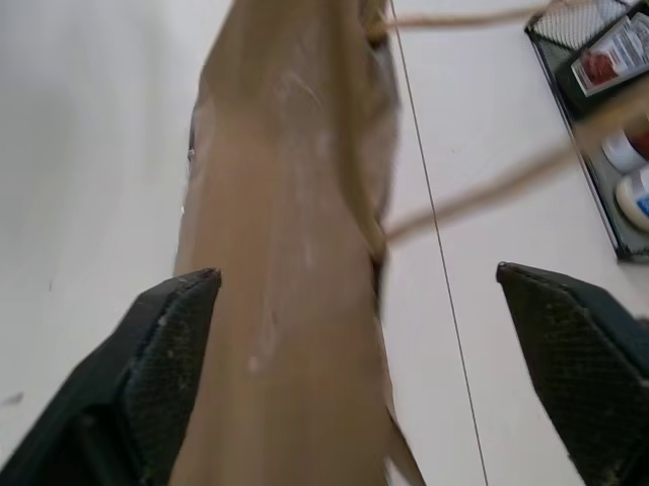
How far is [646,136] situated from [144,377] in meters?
0.533

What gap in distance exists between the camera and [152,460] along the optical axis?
6.5 cm

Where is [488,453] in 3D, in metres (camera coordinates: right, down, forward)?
(0.102, 0.128, 0.239)

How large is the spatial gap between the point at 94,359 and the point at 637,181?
0.510 m

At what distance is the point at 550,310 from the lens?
0.266 ft

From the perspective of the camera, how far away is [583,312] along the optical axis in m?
0.071

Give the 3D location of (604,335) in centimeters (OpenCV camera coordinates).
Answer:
(4.8, 1.6, 6.6)

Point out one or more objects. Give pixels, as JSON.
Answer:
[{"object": "bag", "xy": [294, 253]}]

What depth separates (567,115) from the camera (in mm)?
458

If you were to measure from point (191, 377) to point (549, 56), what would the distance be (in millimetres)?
587

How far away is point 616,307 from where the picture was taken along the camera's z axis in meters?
0.071

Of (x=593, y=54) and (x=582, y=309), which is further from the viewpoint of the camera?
(x=593, y=54)

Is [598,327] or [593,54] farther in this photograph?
[593,54]

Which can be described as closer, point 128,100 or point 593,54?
point 128,100

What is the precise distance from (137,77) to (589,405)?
0.882ft

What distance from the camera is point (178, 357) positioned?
0.076m

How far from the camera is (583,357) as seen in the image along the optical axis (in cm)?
7.1

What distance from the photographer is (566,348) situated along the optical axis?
0.076 m
